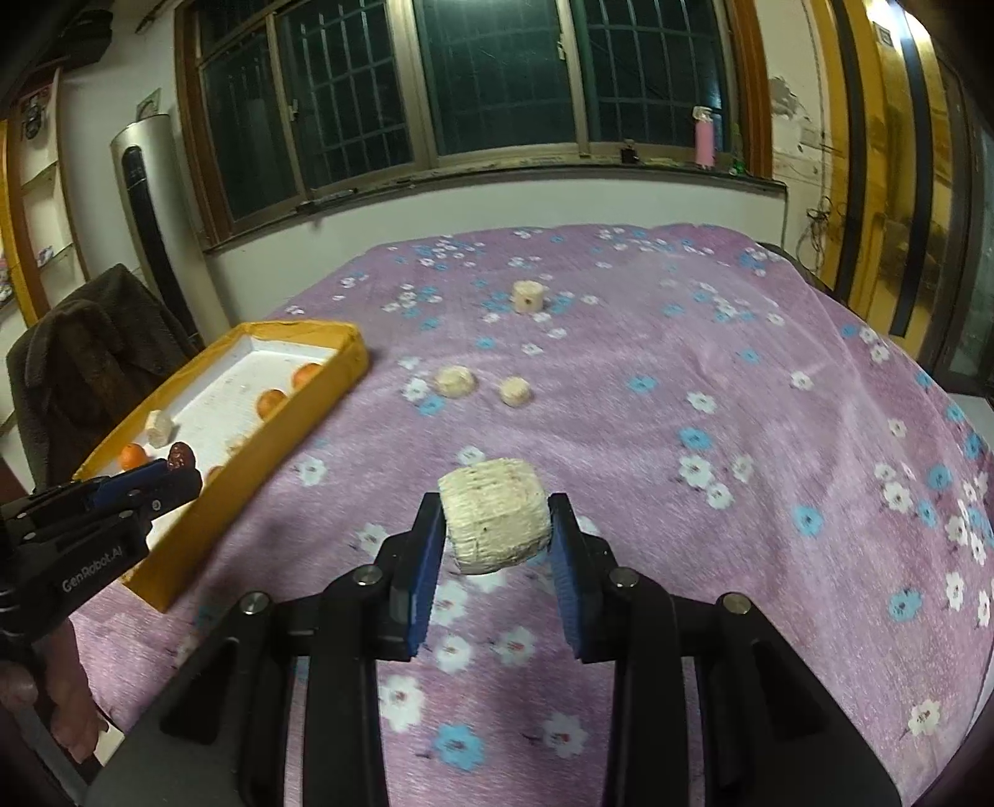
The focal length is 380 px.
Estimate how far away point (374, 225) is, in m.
1.35
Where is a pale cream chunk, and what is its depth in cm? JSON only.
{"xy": [495, 522], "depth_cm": 9.9}
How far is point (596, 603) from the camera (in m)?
0.07
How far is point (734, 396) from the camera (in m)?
0.24
